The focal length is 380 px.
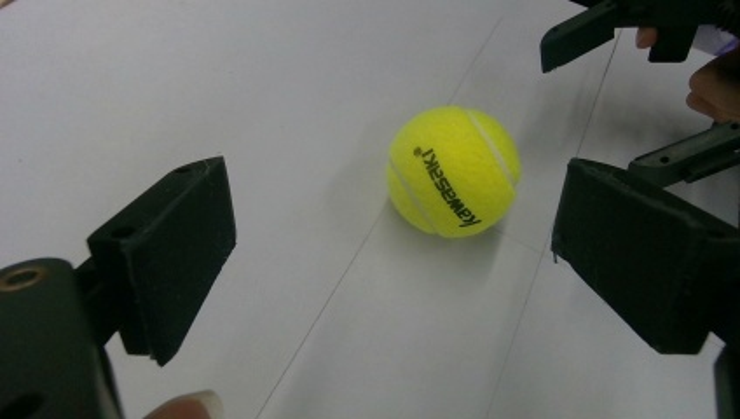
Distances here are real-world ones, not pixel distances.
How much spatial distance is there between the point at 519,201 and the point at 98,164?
9.78 inches

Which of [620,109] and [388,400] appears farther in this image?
[620,109]

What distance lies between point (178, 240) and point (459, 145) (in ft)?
0.41

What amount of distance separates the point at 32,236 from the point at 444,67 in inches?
10.72

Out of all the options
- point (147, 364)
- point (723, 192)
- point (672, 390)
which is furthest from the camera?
point (723, 192)

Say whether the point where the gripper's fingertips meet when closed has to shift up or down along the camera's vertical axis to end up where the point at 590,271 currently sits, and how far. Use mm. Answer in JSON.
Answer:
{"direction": "down", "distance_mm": 19}

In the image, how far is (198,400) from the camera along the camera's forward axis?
0.542 feet

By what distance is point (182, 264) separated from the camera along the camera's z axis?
7.5 centimetres

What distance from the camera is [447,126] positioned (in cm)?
17.2

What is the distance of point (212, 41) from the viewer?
0.27m

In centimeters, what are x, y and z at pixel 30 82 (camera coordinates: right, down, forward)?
(-21.2, -7.9, 23.5)

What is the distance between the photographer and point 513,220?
22.8cm

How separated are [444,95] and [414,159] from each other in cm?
11.8

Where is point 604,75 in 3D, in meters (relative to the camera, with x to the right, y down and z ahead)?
(0.186, -0.106, 0.298)

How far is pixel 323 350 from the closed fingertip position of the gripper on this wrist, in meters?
0.11

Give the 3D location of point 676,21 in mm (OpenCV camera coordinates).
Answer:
(158, -97, 194)

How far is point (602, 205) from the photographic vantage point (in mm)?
81

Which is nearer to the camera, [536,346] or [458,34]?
[536,346]

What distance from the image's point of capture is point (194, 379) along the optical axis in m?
0.17

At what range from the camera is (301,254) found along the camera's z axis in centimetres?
20.2

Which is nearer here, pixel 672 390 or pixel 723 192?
pixel 672 390

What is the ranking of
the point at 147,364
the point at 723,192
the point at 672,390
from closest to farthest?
1. the point at 147,364
2. the point at 672,390
3. the point at 723,192

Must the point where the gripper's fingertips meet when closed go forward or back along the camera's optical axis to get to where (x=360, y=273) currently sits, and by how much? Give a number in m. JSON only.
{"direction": "forward", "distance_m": 0.094}

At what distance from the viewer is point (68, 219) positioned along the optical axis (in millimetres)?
197

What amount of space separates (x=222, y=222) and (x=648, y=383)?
22.1 centimetres

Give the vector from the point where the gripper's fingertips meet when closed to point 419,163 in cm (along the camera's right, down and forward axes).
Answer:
(1.8, -1.6, 6.3)

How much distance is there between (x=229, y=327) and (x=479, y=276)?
0.432 ft
